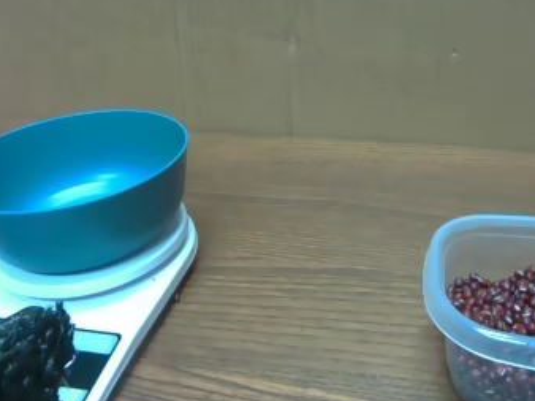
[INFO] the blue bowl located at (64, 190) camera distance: 44.1 centimetres.
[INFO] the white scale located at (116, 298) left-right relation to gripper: Left.
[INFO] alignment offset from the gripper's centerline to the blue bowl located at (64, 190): Left: 22.4 centimetres and down: 14.6 centimetres.
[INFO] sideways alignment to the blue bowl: Left: 22.4 centimetres.
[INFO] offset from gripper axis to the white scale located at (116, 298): Left: 14.1 centimetres and down: 16.8 centimetres.
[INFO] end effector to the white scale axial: 20.2 centimetres.
